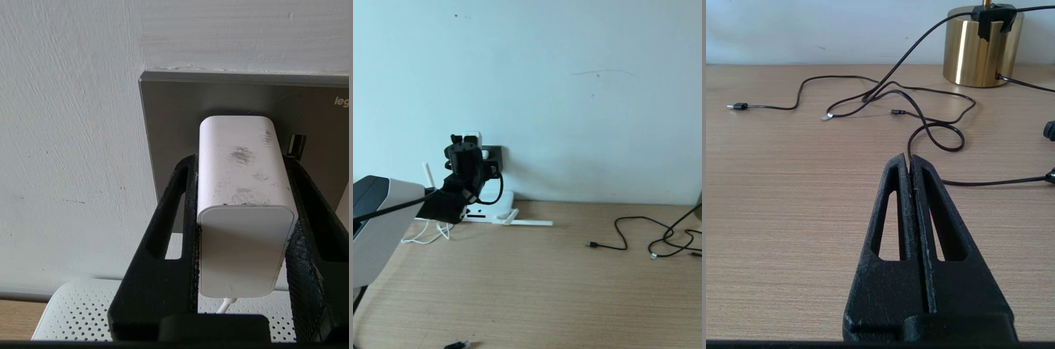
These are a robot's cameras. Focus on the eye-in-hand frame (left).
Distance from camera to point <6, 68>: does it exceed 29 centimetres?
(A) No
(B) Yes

(A) No

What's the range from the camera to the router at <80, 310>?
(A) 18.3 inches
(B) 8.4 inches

(B) 8.4 inches

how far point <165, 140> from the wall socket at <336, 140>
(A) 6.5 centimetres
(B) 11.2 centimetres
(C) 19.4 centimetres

(A) 6.5 centimetres

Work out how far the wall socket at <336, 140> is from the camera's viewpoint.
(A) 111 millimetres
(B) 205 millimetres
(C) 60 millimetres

(A) 111 millimetres

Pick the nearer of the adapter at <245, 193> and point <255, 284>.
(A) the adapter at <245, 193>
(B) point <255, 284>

(A) the adapter at <245, 193>

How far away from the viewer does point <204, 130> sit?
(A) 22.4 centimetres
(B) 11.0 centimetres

(B) 11.0 centimetres

